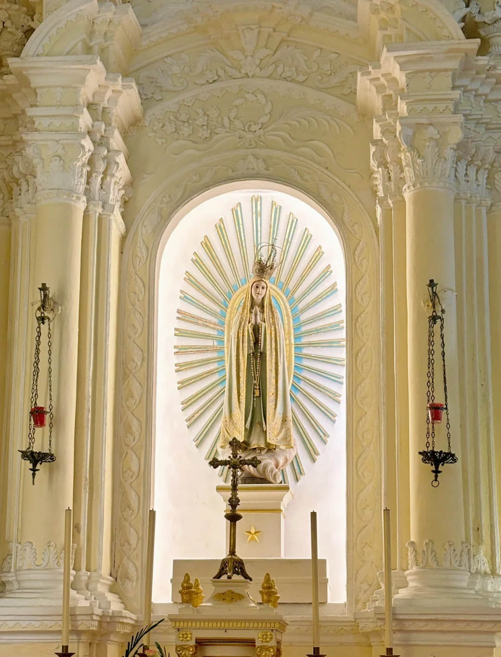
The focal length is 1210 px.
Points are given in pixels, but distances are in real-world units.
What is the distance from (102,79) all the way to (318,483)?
13.2 ft

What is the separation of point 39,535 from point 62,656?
5.31ft

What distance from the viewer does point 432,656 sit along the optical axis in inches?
320

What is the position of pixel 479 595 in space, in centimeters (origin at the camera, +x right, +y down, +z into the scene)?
(160, 187, 843)

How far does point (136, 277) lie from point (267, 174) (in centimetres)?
142

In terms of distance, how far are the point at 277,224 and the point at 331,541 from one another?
322cm

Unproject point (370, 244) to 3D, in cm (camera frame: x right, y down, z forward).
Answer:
(99, -70, 1001)

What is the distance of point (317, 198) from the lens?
403 inches

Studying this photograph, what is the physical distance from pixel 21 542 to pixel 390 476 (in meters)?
2.79

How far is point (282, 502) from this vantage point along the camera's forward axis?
9.62m

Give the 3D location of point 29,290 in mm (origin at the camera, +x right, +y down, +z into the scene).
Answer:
(-1754, -301, 9594)

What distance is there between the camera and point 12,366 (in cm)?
959

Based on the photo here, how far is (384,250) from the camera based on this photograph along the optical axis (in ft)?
31.6

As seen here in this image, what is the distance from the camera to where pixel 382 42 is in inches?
385

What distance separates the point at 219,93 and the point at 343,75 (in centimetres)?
109

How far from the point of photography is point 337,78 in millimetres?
10398

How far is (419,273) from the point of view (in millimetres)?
9000

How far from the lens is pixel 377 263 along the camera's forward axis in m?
9.91
